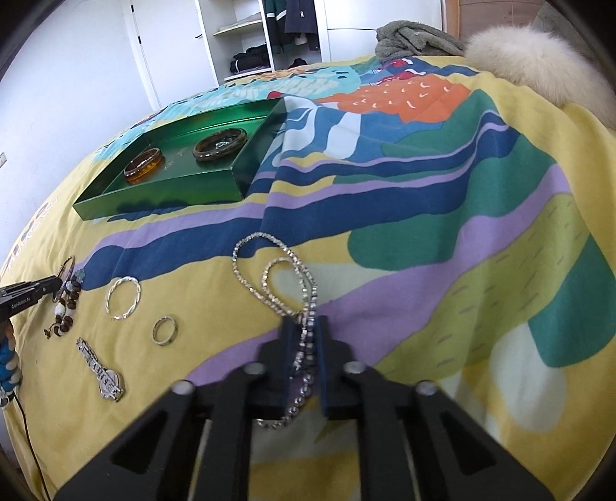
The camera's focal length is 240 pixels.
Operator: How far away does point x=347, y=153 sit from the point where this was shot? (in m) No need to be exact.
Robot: 0.20 m
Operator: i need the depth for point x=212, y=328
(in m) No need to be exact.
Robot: 0.12 m
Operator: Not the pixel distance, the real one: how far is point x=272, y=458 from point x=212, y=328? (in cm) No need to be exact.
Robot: 8 cm
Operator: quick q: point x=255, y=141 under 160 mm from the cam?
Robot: No
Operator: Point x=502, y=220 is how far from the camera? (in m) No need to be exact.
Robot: 0.10 m
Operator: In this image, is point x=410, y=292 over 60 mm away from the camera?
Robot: Yes
